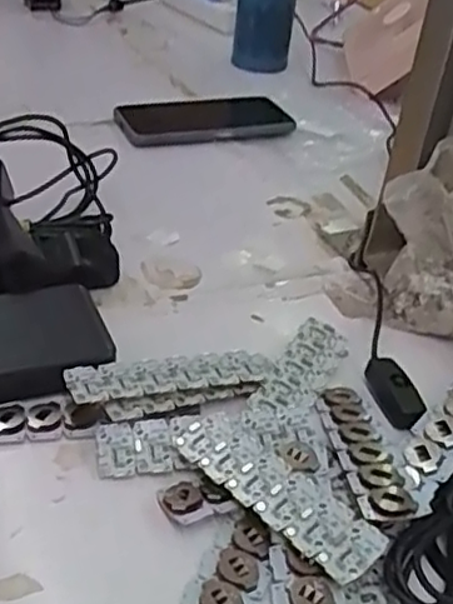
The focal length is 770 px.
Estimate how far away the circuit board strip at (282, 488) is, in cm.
34.6
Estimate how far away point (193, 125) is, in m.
0.70
